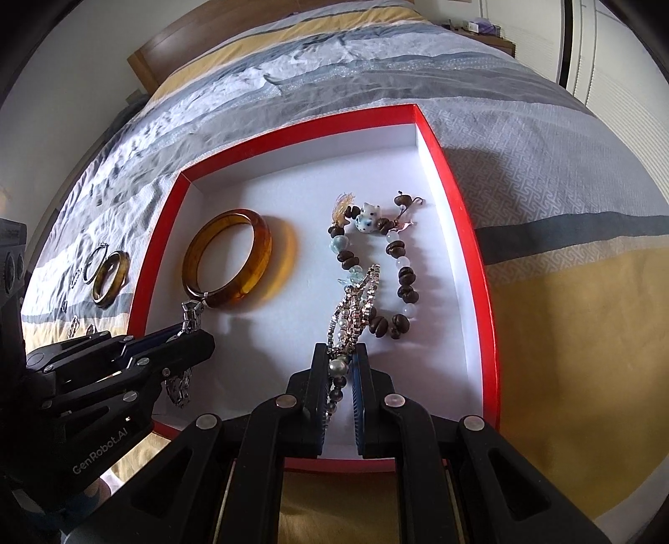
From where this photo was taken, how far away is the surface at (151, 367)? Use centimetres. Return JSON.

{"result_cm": 9.3}

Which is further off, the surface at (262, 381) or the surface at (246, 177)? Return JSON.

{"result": "surface at (246, 177)"}

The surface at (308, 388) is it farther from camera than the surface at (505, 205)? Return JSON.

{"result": false}

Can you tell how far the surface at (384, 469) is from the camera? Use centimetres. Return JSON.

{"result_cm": 7.4}

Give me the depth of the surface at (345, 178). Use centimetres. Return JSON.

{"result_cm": 17.6}

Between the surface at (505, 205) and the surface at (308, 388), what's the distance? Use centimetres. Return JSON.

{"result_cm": 15.6}

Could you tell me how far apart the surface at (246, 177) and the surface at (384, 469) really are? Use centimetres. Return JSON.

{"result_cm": 22.4}

